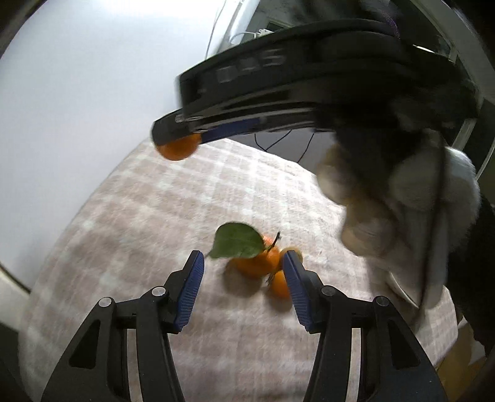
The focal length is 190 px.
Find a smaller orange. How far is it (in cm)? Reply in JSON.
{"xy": [181, 148], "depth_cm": 12.5}
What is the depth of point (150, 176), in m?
0.200
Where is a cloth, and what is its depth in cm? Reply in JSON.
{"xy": [243, 346], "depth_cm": 11.0}
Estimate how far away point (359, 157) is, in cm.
7.3
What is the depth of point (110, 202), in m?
0.156
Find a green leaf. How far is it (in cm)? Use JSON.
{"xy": [236, 239], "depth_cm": 13.4}
